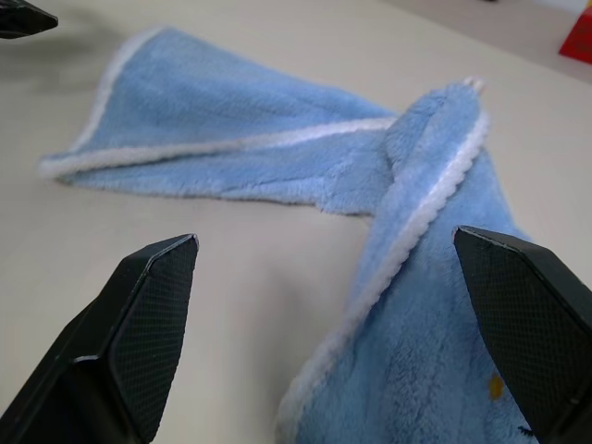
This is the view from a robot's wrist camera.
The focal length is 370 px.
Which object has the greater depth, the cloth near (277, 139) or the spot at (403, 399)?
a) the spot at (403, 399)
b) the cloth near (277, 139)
b

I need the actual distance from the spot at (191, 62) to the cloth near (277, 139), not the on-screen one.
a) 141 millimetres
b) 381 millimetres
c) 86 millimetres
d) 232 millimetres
c

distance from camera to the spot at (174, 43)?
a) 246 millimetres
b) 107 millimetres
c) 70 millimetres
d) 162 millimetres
a

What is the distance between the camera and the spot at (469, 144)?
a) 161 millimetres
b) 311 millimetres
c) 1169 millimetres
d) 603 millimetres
a

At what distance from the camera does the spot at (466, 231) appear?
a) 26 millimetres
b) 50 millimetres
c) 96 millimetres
c

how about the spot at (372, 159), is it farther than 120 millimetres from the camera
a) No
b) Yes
b

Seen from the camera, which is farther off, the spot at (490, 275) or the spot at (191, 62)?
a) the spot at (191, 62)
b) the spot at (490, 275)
a

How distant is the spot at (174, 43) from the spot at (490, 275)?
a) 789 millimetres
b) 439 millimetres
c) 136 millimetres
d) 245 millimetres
d

